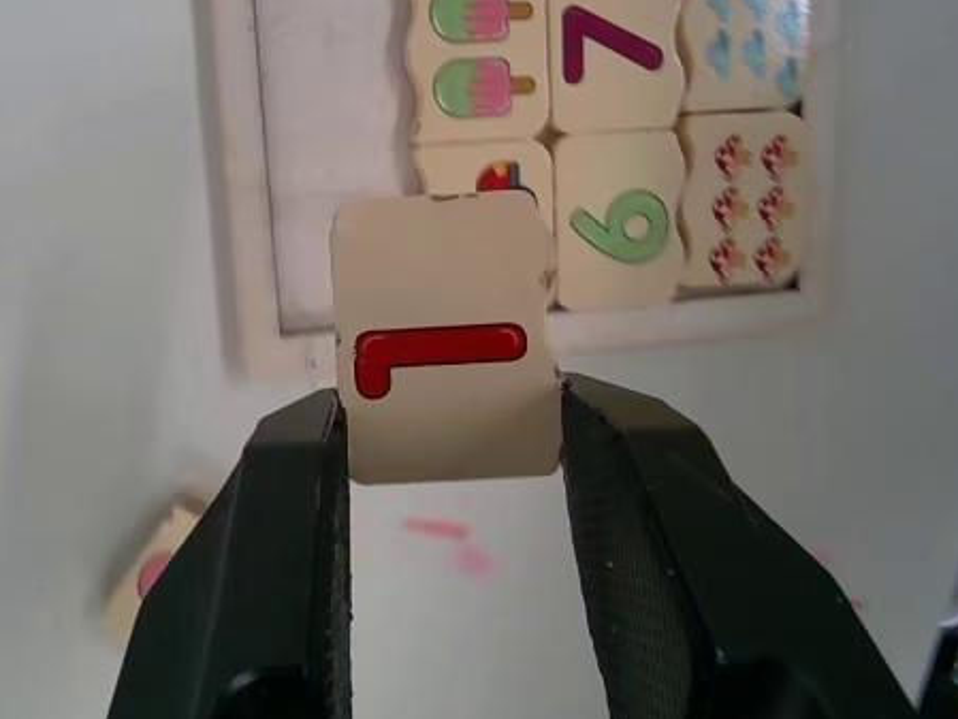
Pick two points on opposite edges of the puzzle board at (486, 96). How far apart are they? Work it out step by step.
Physical size ≈ 13.1 cm
Edges: (203, 96), (833, 96)
Apparent size = 833 - 203 = 630 px
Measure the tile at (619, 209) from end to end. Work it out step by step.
Physical size ≈ 3.6 cm
Edges: (619, 133), (619, 308)
Apparent size = 308 - 133 = 175 px
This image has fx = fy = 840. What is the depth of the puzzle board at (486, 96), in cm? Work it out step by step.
Distance = focal length × physical size / apparent size = 840 × 13.1 / 630 = 17.5 cm
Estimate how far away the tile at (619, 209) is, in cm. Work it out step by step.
Distance = focal length × physical size / apparent size = 840 × 3.6 / 175 = 17.3 cm
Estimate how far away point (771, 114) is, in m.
0.174
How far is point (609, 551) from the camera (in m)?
0.083
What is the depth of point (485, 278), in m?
0.099
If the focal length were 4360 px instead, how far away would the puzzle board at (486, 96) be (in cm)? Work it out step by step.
Distance = focal length × physical size / apparent size = 4360 × 13.1 / 630 = 90.7 cm
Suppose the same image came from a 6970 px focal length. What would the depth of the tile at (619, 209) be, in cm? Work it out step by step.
Distance = focal length × physical size / apparent size = 6970 × 3.6 / 175 = 143.4 cm
